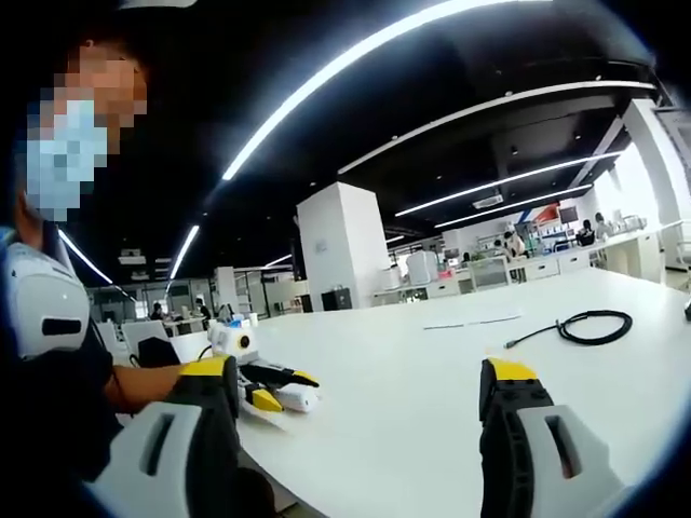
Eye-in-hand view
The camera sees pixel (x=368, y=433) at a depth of 0.21 meters.
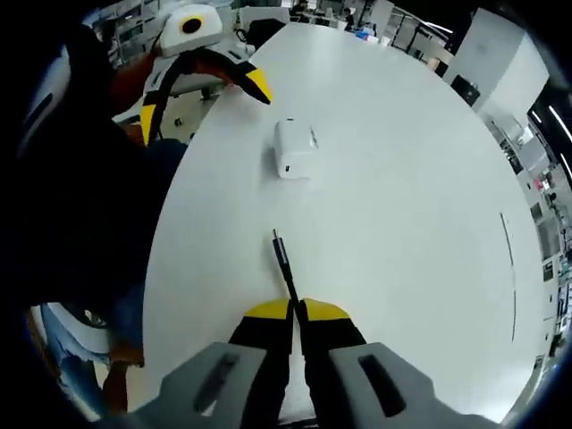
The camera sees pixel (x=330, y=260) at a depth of 0.15 meters.
